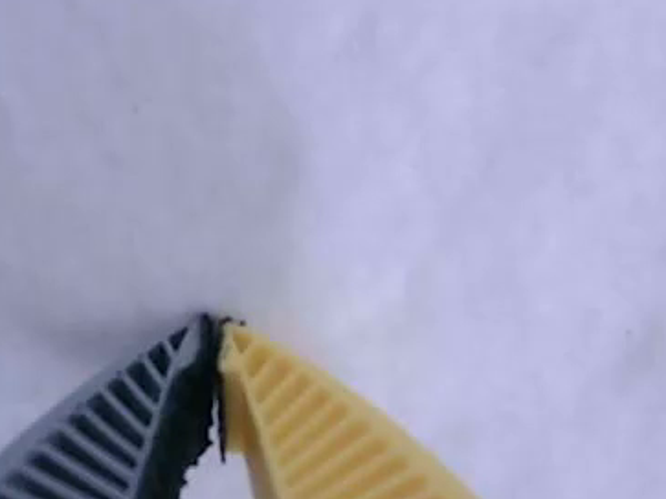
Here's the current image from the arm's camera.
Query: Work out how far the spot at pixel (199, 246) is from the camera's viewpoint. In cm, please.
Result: The range from the camera to the spot at pixel (199, 246) is 11.8 centimeters.
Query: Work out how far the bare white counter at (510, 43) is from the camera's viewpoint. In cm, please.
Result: The range from the camera to the bare white counter at (510, 43) is 11.6 centimeters.
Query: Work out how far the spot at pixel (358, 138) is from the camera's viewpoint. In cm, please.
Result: The range from the camera to the spot at pixel (358, 138) is 11.7 centimeters.
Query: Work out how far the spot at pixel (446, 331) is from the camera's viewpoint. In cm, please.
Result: The range from the camera to the spot at pixel (446, 331) is 12.5 centimeters.
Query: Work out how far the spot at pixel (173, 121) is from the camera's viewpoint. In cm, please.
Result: The range from the camera to the spot at pixel (173, 121) is 11.3 centimeters.
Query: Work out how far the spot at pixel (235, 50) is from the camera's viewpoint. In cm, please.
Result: The range from the camera to the spot at pixel (235, 50) is 11.2 centimeters.
